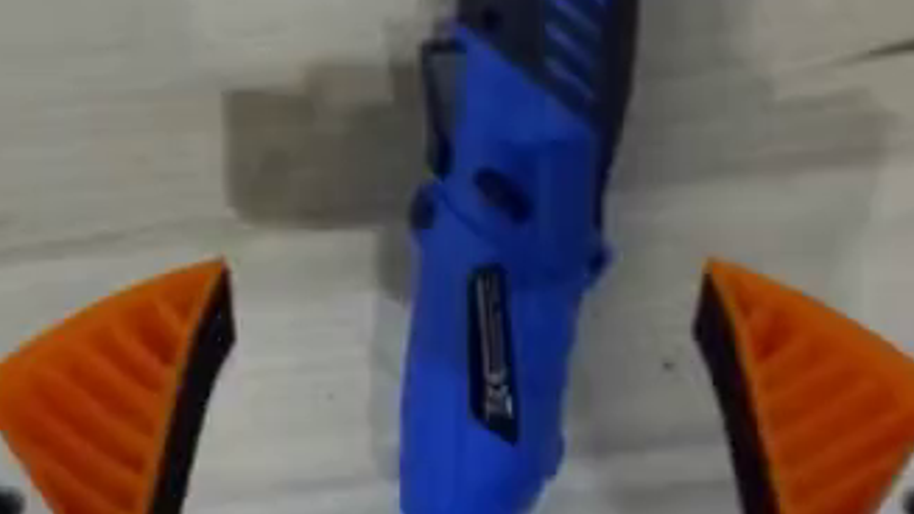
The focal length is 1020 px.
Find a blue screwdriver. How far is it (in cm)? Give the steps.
Location: (529, 60)
Opposite edges: (411, 205), (603, 223)
Apparent span = √((603 - 411)² + (223 - 205)²) = 193 px
Physical span ≈ 5.1 cm
Distance from the camera = focal length · physical span / apparent span = 1020 · 5.1 / 193 = 27.0 cm
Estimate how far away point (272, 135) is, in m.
0.30
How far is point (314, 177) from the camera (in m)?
0.30
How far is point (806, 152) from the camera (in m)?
0.30
